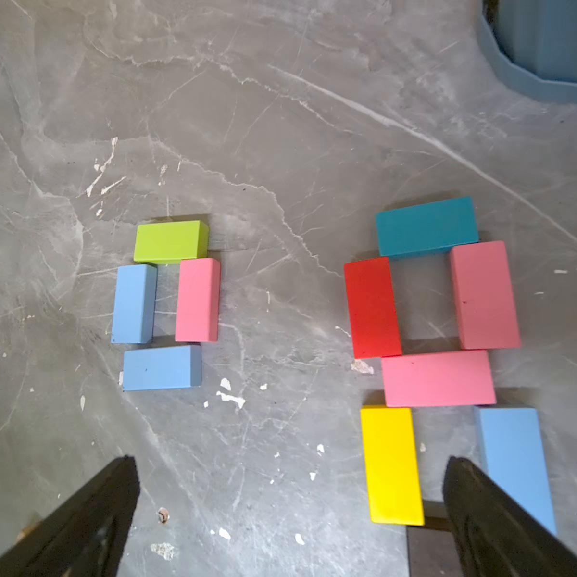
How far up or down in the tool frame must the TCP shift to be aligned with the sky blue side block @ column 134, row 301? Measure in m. 0.037 metres down.
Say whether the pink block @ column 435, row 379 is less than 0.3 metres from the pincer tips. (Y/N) Y.
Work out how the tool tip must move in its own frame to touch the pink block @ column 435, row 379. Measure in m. 0.088 metres right, 0.042 metres down and 0.089 metres forward.
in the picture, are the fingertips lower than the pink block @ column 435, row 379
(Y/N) Y.
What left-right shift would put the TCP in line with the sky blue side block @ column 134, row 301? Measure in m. 0.122 metres left.
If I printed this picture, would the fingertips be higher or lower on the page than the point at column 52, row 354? Lower.
